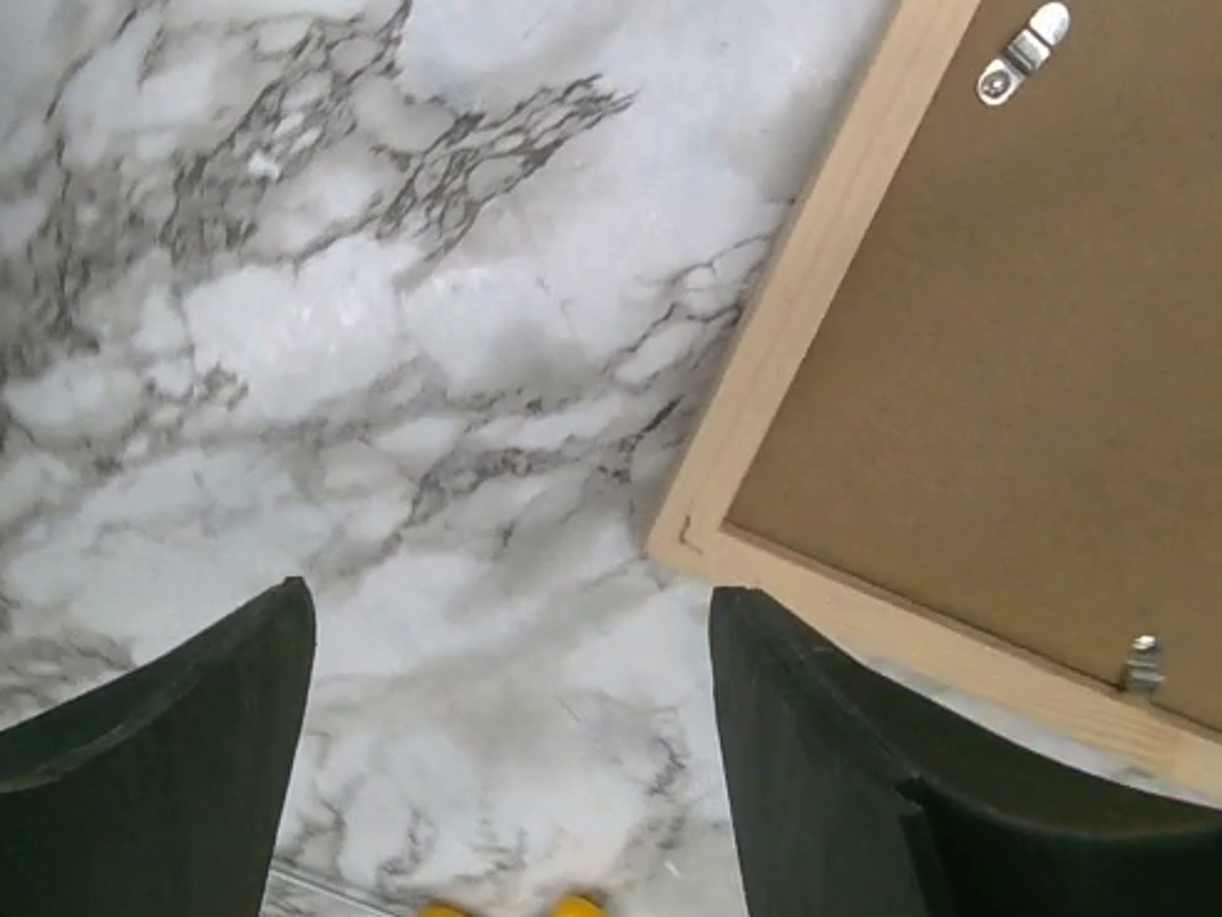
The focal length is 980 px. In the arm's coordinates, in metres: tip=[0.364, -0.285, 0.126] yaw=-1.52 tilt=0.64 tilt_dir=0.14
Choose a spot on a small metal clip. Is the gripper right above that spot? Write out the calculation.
Small metal clip: at (1046, 28)
Spot straight below the gripper: (566, 462)
Gap right in the picture: about 0.105 m
Gap up in the picture: about 0.101 m
Picture right, in the arm's axes = (cos(yaw), sin(yaw)) = (cos(-1.52), sin(-1.52)) = (0.051, -0.999)
Picture up, in the arm's axes = (-sin(yaw), cos(yaw)) = (0.999, 0.051)
Move = gap right * picture right + gap up * picture up = 0.105 * (0.051, -0.999) + 0.101 * (0.999, 0.051) = (0.106, -0.100) m
Goal = tip + move = (0.364, -0.285) + (0.106, -0.100) = (0.470, -0.385) m
Length of the move = sqrt(0.106^2 + (-0.100)^2) = 0.146 m
Lined up (within 0.02 m)? 0.146 >= 0.02, so no
